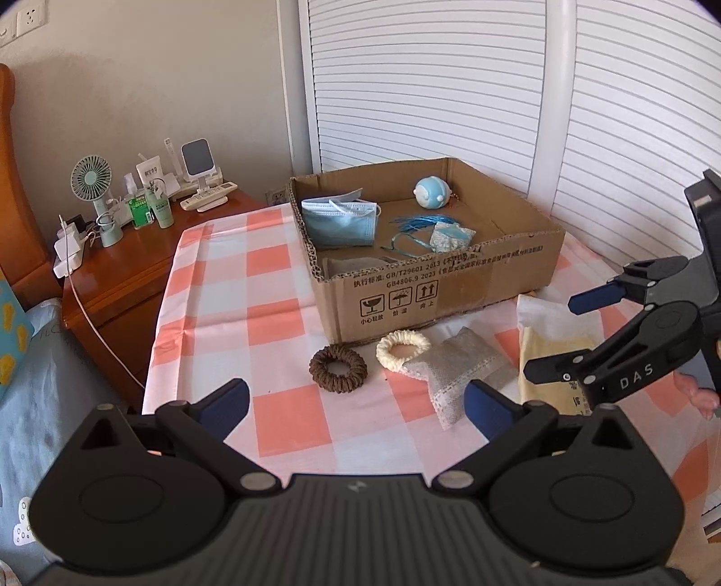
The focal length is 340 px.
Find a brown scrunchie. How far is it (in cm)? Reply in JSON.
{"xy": [336, 383], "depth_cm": 25.3}
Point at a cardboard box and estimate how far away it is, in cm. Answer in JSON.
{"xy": [512, 257], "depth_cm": 28.5}
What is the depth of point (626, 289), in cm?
20.9
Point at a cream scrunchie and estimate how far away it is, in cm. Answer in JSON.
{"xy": [404, 336], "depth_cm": 28.7}
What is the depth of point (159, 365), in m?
0.286
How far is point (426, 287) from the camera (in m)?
0.275
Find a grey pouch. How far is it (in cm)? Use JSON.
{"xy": [464, 357], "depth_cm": 25.1}
